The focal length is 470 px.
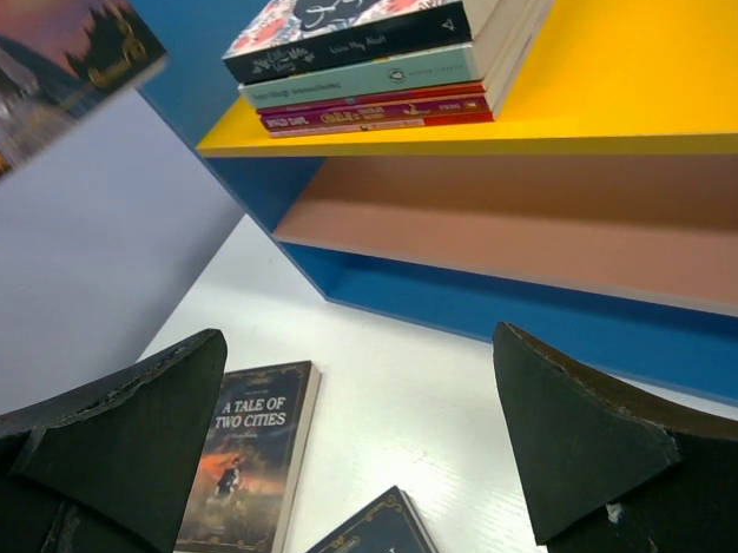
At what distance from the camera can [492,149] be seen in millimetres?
263

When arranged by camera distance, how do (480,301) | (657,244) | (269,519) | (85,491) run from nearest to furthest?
(85,491) → (657,244) → (269,519) → (480,301)

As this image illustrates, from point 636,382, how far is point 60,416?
1.449 ft

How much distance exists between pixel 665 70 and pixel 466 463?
347 millimetres

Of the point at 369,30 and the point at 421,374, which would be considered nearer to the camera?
the point at 369,30

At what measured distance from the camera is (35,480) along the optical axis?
6.7cm

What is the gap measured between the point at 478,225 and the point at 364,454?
0.26 m

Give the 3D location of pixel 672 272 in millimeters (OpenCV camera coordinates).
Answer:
(201, -2, 303)

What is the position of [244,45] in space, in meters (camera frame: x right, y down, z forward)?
(-0.089, -0.166, 0.332)

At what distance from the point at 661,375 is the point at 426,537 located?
0.24 metres

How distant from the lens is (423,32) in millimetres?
244

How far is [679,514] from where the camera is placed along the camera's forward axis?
0.06m

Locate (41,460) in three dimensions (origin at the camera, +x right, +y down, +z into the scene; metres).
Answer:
(-0.048, 0.027, 0.068)

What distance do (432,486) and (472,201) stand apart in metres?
0.27

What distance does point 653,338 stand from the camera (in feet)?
1.35

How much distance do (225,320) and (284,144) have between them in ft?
1.35

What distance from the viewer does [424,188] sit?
0.46 metres

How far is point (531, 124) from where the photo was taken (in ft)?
0.82

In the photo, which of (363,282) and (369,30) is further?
(363,282)

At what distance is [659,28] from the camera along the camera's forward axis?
0.25 m

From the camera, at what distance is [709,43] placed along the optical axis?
227 mm

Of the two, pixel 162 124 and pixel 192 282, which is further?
pixel 192 282

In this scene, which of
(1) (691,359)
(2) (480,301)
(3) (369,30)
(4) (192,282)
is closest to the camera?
(3) (369,30)
